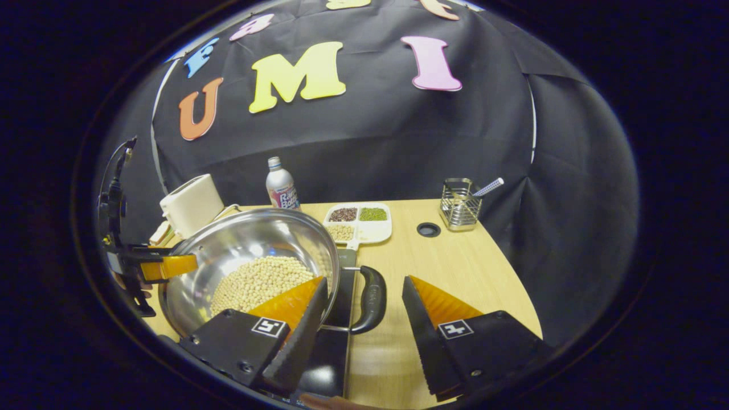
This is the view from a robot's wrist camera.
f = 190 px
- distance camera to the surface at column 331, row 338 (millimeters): 155
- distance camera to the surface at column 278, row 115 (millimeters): 520
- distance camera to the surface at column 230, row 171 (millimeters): 614
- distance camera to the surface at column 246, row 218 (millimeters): 274
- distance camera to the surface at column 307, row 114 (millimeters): 522
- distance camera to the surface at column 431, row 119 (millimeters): 505
